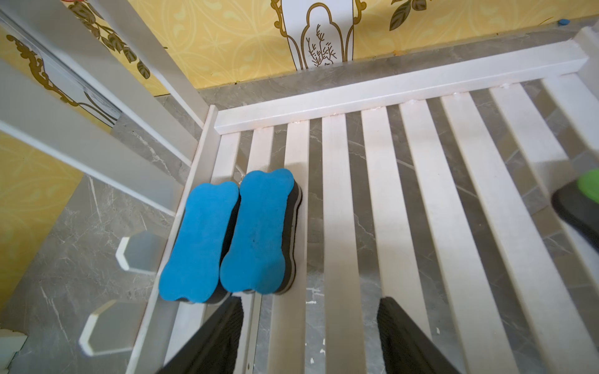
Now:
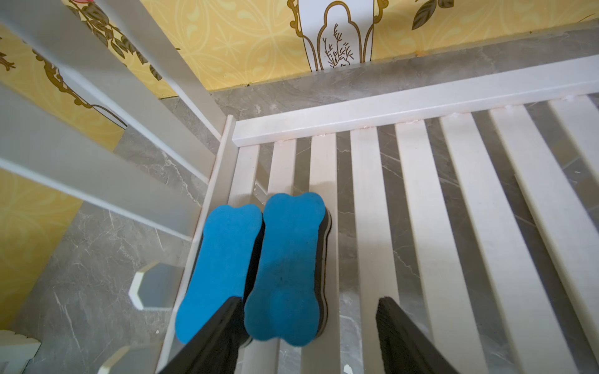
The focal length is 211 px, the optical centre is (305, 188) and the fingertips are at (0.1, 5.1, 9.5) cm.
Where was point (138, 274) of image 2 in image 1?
[124, 238]
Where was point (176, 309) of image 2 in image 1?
[160, 273]
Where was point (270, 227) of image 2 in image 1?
[245, 199]
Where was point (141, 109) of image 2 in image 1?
[131, 98]
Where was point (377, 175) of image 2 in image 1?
[343, 155]
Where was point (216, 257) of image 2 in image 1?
[197, 227]
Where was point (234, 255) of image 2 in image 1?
[212, 224]
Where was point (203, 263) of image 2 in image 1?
[185, 232]
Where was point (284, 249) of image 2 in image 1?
[257, 216]
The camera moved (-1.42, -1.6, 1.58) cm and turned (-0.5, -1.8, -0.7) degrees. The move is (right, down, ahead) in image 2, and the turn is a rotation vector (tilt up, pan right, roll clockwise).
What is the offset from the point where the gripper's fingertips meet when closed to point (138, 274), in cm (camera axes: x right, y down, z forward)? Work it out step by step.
In image 1: (124, 238)
Lens distortion: small
Corrected for the turn = (124, 238) rotated by (0.5, 1.8, 0.7) degrees = (135, 233)
Parallax in y = 233 − 274 = -41 px
Pixels from centre = 233 − 188 = 45 px
Depth = (focal length × move down − pixels from centre × move ahead) ÷ parallax = (211 × (-1.6) − 45 × 1.58) ÷ (-41) = (-337.6 − 71.1) ÷ (-41) = -408.7 ÷ (-41) = 10.0 cm
Right of the camera ≈ -7.9 cm
Down from the camera ≈ 3.8 cm
From the fingertips = (right, down, depth) − fingertips = (-7.9, 3.8, 10.0) − (0.1, 5.1, 9.5) = (-8.0, -1.3, 0.5) cm
Between the fingers? no
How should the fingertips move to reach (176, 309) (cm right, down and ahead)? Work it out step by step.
In image 1: (160, 273)
Lens distortion: small
Corrected for the turn = (160, 273) rotated by (0.5, 1.8, 0.7) degrees = (169, 267)
Parallax in y = 267 − 309 = -42 px
Pixels from centre = 267 − 188 = 79 px
Depth = (focal length × move down − pixels from centre × move ahead) ÷ parallax = (211 × (-1.6) − 79 × 1.58) ÷ (-42) = (-337.6 − 124.82) ÷ (-42) = -462.42 ÷ (-42) = 11.0 cm
Right of the camera ≈ -6.8 cm
Down from the camera ≈ 5.9 cm
From the fingertips = (right, down, depth) − fingertips = (-6.8, 5.9, 11.0) − (0.1, 5.1, 9.5) = (-6.9, 0.8, 1.5) cm
Between the fingers? no
